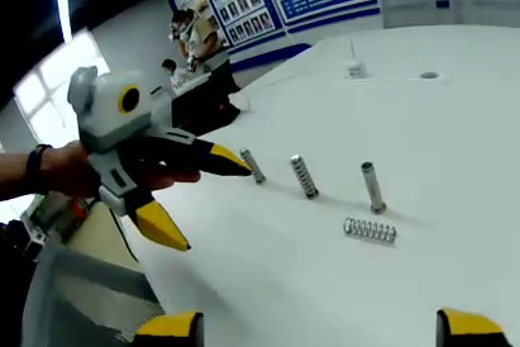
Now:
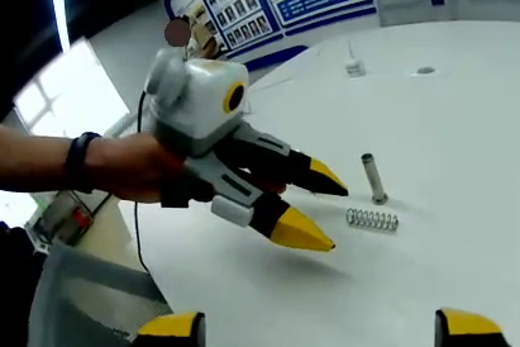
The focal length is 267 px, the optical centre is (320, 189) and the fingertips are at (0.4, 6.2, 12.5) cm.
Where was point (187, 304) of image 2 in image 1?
[182, 305]
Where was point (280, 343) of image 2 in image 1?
out of view
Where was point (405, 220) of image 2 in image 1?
[403, 232]
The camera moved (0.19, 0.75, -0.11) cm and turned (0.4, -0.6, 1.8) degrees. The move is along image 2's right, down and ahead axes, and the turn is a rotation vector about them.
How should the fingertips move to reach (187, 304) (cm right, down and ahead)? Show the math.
Same point in image 1: (182, 305)
Lens distortion: too large to triangulate
Estimated depth: about 26.2 cm
Right of the camera: about -15.5 cm
Down from the camera: about 13.4 cm
From the fingertips = (right, down, depth) - fingertips = (-15.5, 13.4, 26.2) - (0.4, 6.2, 12.5) = (-15.9, 7.2, 13.7) cm
Would closing now pinch that exact spot? no
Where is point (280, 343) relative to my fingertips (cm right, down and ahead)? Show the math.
Same point in image 1: out of view, so can't triangulate
Estimated depth: about 19.5 cm
Right of the camera: about -3.4 cm
Down from the camera: about 12.9 cm
From the fingertips = (right, down, depth) - fingertips = (-3.4, 12.9, 19.5) - (0.4, 6.2, 12.5) = (-3.8, 6.7, 7.0) cm
Would closing now pinch that exact spot? no
